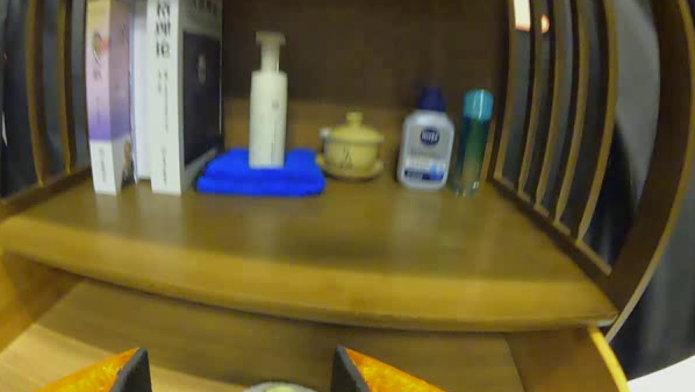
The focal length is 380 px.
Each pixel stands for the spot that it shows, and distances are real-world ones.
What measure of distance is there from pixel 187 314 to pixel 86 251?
5.47 inches

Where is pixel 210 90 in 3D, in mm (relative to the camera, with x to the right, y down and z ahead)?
(-166, -155, 441)

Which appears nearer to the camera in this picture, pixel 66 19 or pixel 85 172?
pixel 66 19

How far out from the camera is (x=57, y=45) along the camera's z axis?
11.70 inches

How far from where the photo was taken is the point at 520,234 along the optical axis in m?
0.360

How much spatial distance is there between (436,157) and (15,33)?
98.2cm

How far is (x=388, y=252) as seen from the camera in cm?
30.0

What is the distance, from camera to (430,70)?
505 mm

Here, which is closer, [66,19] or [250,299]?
[250,299]

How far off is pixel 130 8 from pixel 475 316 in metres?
0.456

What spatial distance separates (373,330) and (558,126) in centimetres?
31.2

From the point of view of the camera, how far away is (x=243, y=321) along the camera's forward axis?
0.343 meters

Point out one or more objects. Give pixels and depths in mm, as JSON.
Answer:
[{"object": "folded blue cloth", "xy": [260, 175], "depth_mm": 396}, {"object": "saucer", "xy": [342, 176], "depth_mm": 471}, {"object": "teal bottle", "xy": [473, 137], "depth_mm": 454}, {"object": "white pump bottle", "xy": [267, 102], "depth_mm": 424}]

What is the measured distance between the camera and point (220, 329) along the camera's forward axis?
0.325 m

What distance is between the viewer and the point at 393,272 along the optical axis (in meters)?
0.270

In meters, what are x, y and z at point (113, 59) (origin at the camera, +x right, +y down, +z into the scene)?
(-0.229, -0.165, 0.312)

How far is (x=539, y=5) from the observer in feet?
1.177

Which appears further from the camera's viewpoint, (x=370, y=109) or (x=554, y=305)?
(x=370, y=109)
